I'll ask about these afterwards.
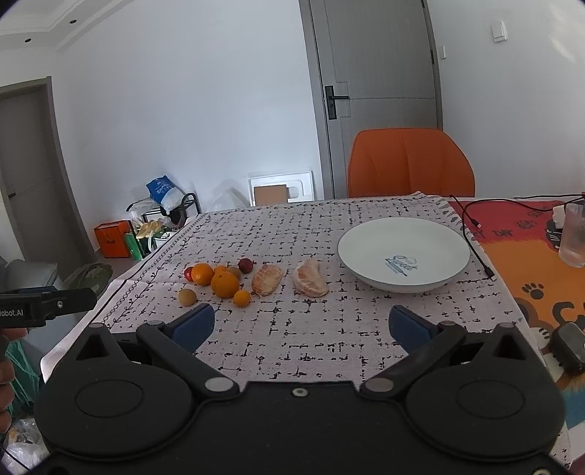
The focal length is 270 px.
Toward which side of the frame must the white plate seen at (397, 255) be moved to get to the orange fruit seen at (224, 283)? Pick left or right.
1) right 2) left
2) left
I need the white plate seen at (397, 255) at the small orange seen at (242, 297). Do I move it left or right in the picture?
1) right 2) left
2) left
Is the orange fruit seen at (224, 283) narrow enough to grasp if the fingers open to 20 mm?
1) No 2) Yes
1) No
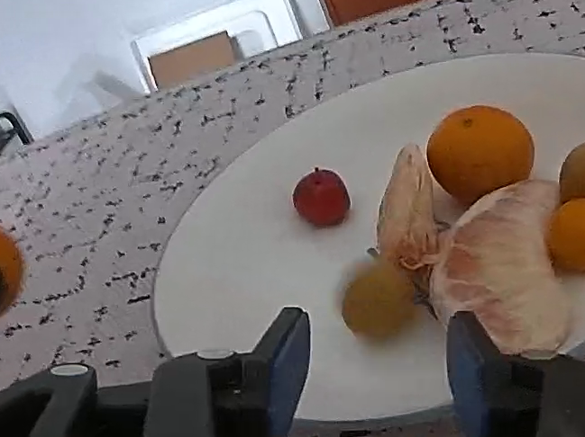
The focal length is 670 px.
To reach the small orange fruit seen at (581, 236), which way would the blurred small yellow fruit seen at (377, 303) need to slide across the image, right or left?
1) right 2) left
1) right
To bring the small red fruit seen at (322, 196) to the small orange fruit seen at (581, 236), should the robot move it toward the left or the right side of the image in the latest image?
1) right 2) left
1) right
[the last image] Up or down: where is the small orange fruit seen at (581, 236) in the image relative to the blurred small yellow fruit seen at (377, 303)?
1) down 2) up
2) up
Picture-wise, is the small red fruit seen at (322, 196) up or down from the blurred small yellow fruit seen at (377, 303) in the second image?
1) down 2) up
2) up
